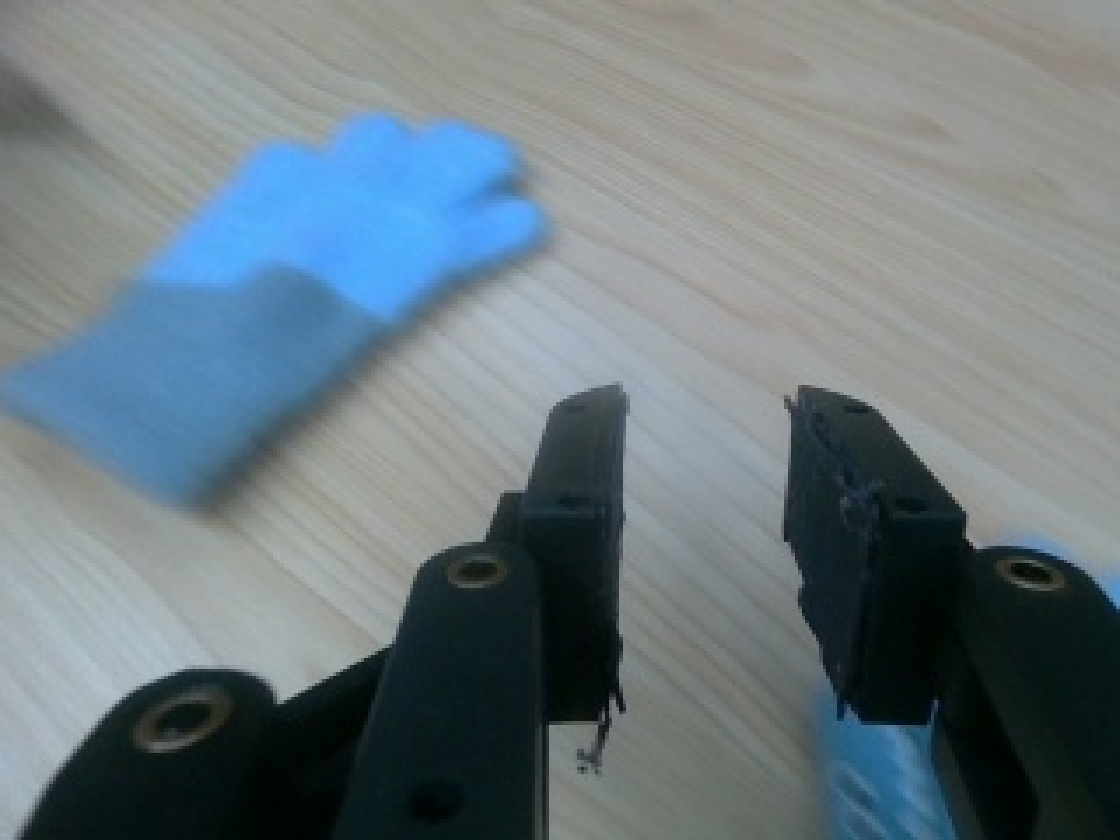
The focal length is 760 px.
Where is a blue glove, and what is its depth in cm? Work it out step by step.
Pixel: (341, 232)
Endpoints: (74, 451), (482, 131)
Apparent size = sqrt((482 - 74)^2 + (451 - 131)^2) = 519 px
Real size: about 12.8 cm
Distance from the camera = focal length * real size / apparent size = 760 * 12.8 / 519 = 18.7 cm
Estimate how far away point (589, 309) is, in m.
0.197
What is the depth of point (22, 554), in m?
0.165
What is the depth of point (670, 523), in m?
0.168
